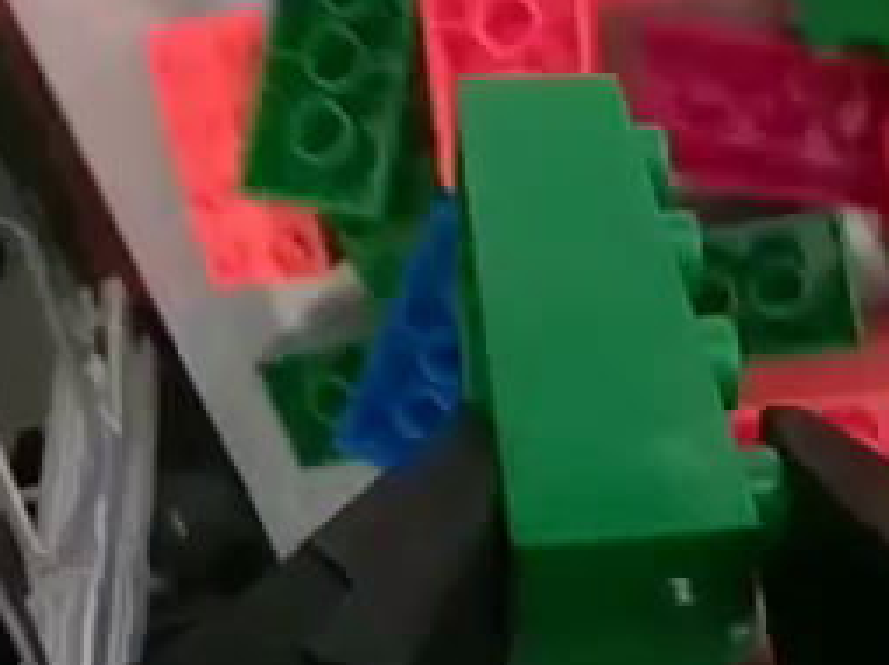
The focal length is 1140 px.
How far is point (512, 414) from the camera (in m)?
0.093
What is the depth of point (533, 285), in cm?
10.3
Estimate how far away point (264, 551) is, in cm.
30.1
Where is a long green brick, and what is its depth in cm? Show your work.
Pixel: (596, 383)
Edge pixels: (490, 417), (727, 393)
Apparent size = sqrt((727 - 490)^2 + (417 - 393)^2) = 238 px
Real size: about 2.0 cm
Distance from the camera = focal length * real size / apparent size = 1140 * 2.0 / 238 = 9.6 cm
